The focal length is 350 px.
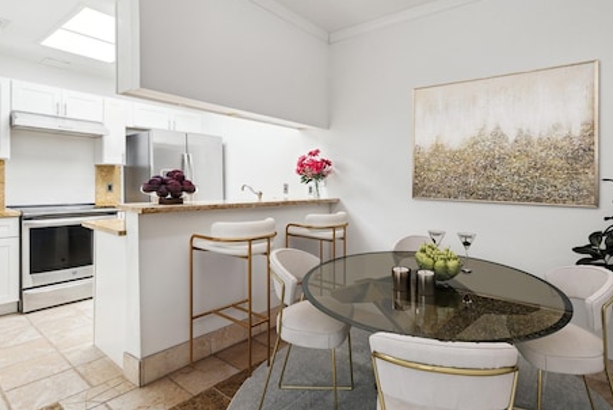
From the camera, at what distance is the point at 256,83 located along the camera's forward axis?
314cm

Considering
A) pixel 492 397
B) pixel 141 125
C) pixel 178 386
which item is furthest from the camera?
pixel 141 125

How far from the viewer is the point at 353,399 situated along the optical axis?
212 centimetres

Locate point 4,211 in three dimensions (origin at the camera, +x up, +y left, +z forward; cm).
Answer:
(-5, 317, 380)

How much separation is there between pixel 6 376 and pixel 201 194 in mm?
2746

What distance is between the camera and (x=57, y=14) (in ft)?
10.0

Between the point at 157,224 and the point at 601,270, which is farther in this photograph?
the point at 157,224

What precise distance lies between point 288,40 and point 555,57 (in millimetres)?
2297

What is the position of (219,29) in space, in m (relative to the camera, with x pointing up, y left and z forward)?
(1.42, 0.70, 2.79)

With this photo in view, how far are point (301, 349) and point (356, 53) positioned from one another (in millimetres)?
2938

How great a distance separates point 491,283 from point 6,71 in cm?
524

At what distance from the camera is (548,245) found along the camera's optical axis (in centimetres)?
259

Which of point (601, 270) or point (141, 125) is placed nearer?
point (601, 270)

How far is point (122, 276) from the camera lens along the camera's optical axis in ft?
8.15

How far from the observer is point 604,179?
2170mm

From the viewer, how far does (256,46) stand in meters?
3.11

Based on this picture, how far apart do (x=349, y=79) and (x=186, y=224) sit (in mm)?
2304

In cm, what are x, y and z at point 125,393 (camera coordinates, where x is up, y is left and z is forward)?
(-117, 112, 226)

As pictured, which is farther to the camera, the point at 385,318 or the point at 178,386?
the point at 178,386

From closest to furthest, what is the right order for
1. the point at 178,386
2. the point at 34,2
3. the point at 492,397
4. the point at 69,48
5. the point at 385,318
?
the point at 492,397 → the point at 385,318 → the point at 178,386 → the point at 34,2 → the point at 69,48

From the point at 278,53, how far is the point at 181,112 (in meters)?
2.43

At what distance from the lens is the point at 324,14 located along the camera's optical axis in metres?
3.38

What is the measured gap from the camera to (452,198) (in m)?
3.03
